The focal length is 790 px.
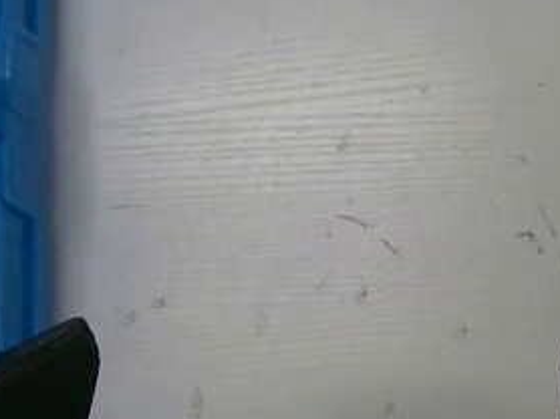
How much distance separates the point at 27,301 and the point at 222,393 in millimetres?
98

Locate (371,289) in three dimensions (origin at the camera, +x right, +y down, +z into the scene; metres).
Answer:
(0.045, 0.038, 0.376)

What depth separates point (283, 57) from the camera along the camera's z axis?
40.4cm

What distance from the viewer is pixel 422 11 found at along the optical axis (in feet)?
1.308

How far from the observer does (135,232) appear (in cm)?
39.7

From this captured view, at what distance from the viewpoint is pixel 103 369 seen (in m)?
0.387

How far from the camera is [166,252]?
39.3cm

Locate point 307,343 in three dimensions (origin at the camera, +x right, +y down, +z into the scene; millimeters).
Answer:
(14, 64, 376)

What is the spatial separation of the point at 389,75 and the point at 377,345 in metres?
0.134

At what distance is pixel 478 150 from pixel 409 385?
0.119 metres

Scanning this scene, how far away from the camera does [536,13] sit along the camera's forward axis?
1.281ft

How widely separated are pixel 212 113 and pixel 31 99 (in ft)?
0.277

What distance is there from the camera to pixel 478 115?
0.385 metres

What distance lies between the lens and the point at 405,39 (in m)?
0.397

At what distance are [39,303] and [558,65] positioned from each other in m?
0.274

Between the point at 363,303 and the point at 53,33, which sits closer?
the point at 363,303

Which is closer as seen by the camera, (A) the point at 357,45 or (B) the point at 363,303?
(B) the point at 363,303

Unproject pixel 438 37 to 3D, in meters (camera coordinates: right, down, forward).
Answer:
(0.080, -0.086, 0.395)

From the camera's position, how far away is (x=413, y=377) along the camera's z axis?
0.366 metres

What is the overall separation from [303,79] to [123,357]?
16.2cm
